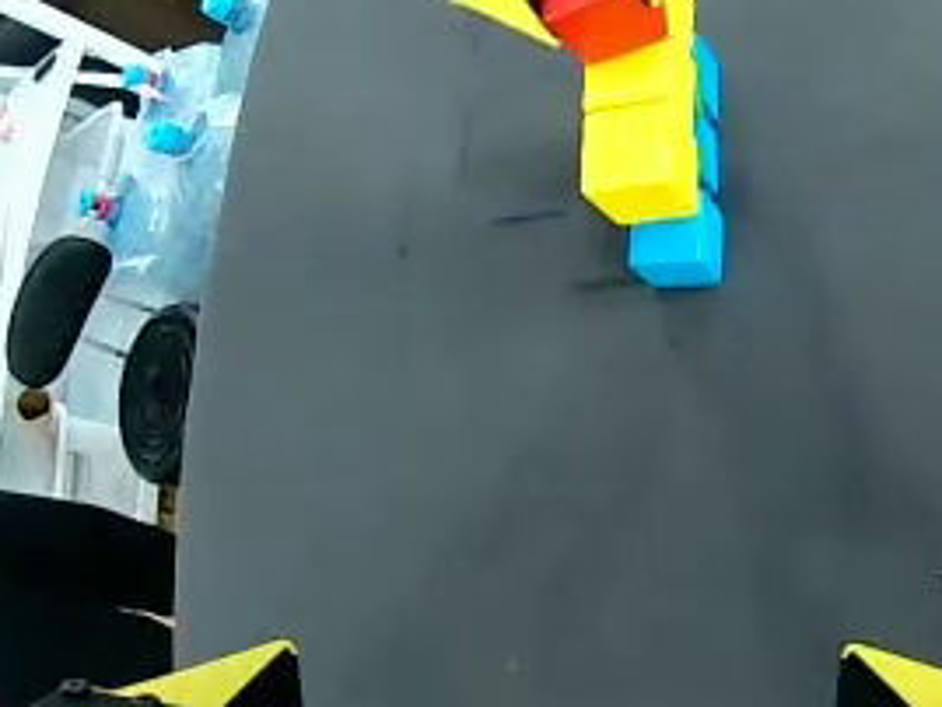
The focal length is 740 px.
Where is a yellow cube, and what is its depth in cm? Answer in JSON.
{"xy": [642, 159], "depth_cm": 22.3}
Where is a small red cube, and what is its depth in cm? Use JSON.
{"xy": [593, 12], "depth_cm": 20.8}
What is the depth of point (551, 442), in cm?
32.3
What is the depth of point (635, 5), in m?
0.206
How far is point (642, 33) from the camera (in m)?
0.220
